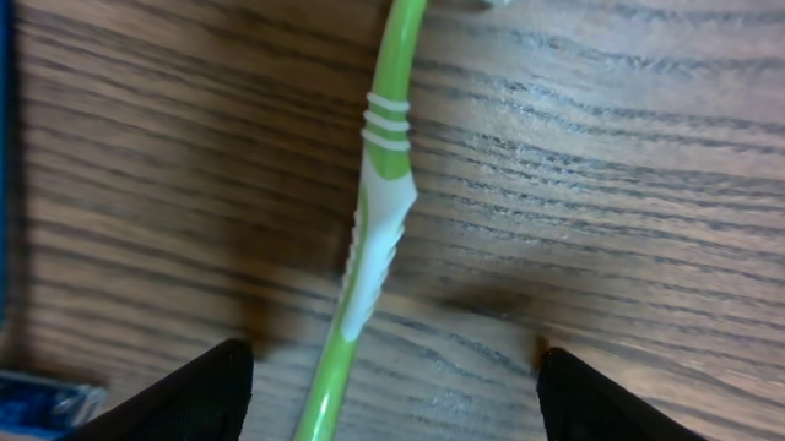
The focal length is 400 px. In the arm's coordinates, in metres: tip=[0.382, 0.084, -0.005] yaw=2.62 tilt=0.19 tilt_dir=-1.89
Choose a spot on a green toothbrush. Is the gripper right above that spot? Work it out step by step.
Green toothbrush: pixel (388, 191)
Spot straight below the gripper: (390, 351)
Error right in the image ≈ -0.001 m
Error up in the image ≈ 0.043 m
Image right, in the arm's axes = (cos(yaw), sin(yaw)) = (cos(2.62), sin(2.62)) = (-0.867, 0.498)
Image up, in the arm's axes = (-sin(yaw), cos(yaw)) = (-0.498, -0.867)
Move = error right × image right + error up × image up = -0.001 × (-0.867, 0.498) + 0.043 × (-0.498, -0.867) = (-0.021, -0.038) m
New position = tip + move = (0.382, 0.084) + (-0.021, -0.038) = (0.361, 0.046) m
Distance to move = √((-0.021)² + (-0.038)²) = 0.043 m
Lined up (within 0.02 m)? 0.043 ≥ 0.02, so no
